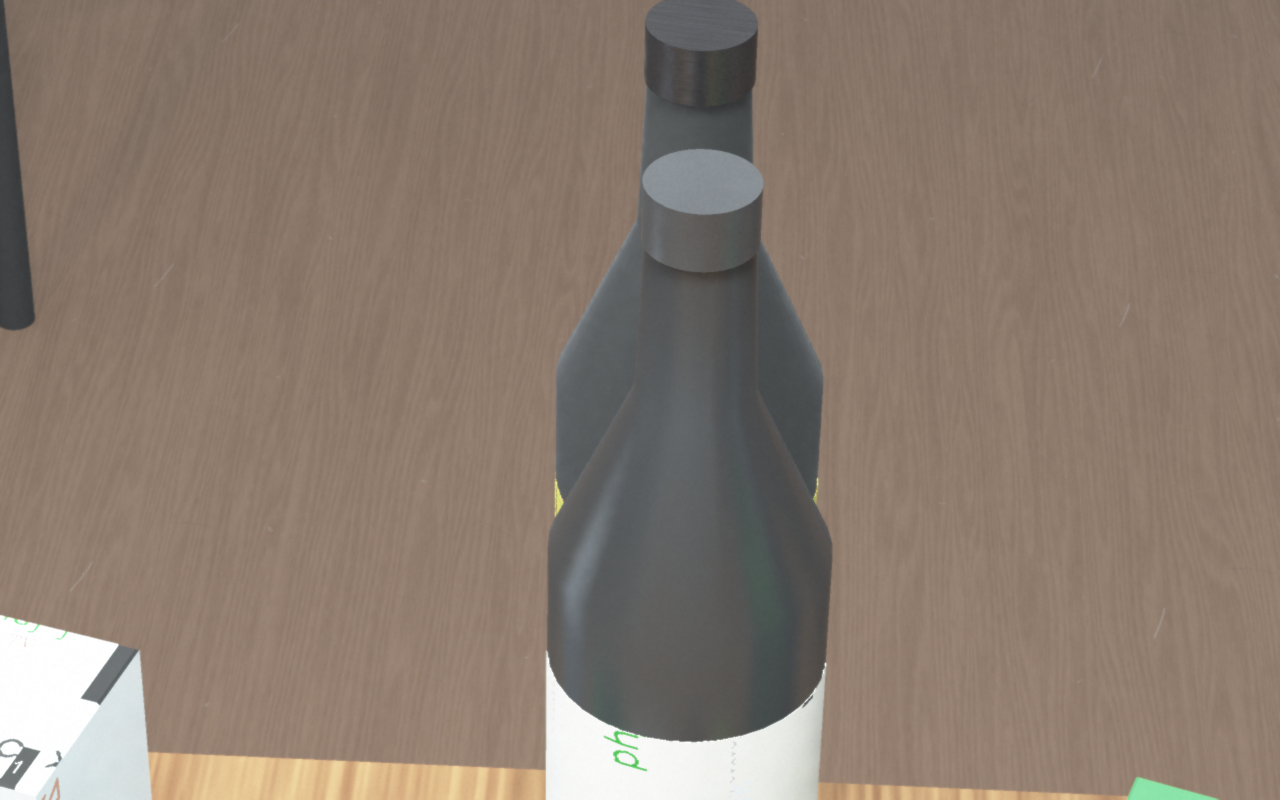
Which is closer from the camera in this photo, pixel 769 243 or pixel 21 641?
pixel 21 641

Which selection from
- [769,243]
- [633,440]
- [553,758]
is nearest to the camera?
[633,440]

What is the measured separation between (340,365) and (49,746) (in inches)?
62.38

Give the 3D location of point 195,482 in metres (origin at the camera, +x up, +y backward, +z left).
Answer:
(-0.056, -2.439, 0.303)

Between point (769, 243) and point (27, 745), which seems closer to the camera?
point (27, 745)

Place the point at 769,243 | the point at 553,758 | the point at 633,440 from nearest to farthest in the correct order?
the point at 633,440 < the point at 553,758 < the point at 769,243

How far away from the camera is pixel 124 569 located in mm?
2361

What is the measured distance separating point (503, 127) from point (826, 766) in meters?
0.777

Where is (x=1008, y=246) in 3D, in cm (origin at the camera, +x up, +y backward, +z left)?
(11.6, -269.3, -27.8)

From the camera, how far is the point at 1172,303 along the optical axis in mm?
2636

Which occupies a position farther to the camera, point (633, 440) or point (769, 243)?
point (769, 243)

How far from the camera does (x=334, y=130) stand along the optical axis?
9.212 ft

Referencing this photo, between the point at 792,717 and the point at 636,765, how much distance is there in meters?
0.044

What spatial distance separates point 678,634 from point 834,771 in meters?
1.309

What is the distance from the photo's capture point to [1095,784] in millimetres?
2209

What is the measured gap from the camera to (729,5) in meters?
0.954

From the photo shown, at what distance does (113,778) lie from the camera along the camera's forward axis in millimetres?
1009

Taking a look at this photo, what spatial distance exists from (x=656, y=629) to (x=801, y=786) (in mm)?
81

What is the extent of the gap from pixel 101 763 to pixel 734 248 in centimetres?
25.2

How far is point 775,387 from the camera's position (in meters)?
0.989

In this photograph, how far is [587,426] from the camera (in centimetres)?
99.5

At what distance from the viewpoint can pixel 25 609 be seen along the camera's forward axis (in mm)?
2326

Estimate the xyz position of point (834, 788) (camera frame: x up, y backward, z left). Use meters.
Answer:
(-0.125, -1.150, -0.063)
